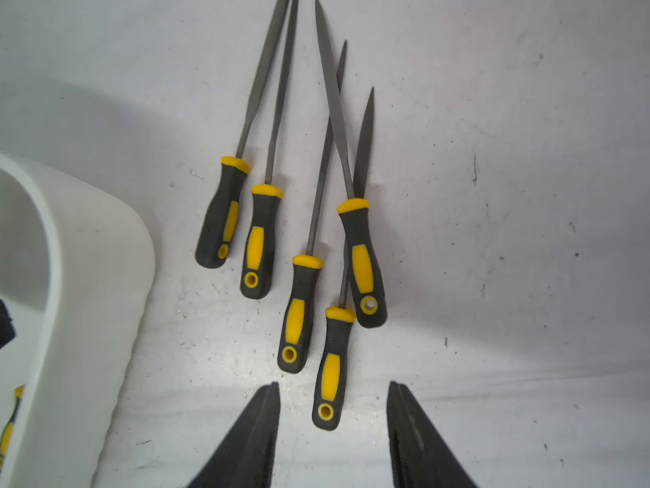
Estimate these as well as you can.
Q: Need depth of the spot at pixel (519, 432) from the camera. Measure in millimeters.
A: Approx. 139 mm
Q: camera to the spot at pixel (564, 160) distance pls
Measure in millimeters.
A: Approx. 135 mm
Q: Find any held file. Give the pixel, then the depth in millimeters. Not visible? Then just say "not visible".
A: not visible
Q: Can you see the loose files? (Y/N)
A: Y
